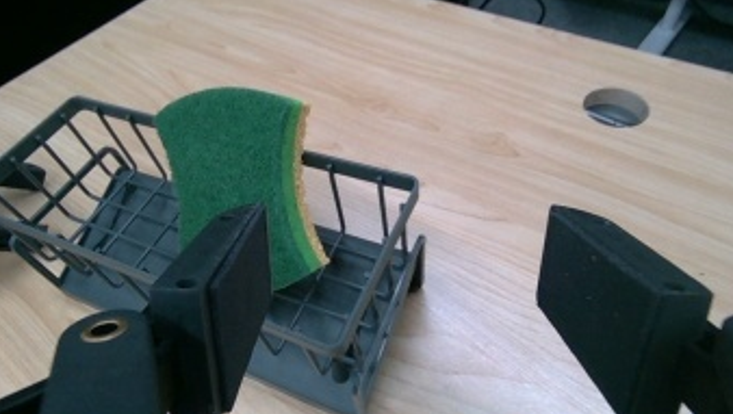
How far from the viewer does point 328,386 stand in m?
0.248

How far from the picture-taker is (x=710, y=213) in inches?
12.31

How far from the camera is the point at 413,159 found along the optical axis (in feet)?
1.219

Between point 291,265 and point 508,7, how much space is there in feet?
6.209

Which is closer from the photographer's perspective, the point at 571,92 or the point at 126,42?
the point at 571,92

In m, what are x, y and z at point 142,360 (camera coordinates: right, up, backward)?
(-0.029, -0.020, -0.060)

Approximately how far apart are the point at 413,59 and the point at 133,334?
0.427 metres

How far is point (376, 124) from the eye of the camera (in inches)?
15.82

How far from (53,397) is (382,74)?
16.51 inches

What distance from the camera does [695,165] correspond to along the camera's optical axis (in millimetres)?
339

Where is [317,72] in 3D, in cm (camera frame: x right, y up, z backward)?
(-4.7, 12.9, -45.6)

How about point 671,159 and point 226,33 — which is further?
point 226,33

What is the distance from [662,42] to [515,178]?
1.565 meters

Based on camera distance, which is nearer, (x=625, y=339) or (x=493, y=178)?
(x=625, y=339)

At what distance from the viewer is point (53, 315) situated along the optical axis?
0.314 meters

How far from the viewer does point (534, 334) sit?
0.892 ft

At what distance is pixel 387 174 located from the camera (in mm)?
224

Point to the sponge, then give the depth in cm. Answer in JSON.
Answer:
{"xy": [235, 178], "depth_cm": 22.4}
